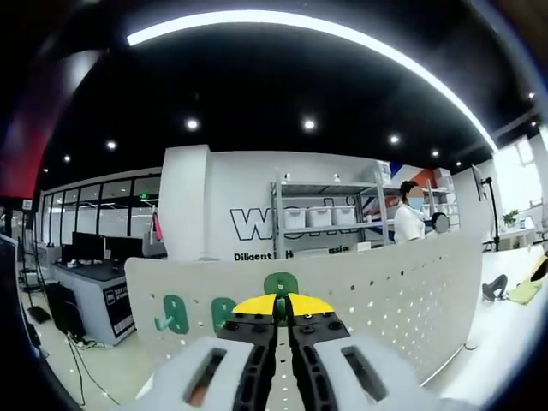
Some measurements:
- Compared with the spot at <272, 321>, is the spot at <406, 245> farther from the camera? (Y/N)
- Y
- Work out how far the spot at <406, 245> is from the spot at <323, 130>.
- 9.9 feet
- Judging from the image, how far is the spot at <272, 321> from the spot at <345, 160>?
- 11.1 feet
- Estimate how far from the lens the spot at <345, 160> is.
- 10.1 feet
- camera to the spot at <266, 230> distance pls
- 8.6 feet
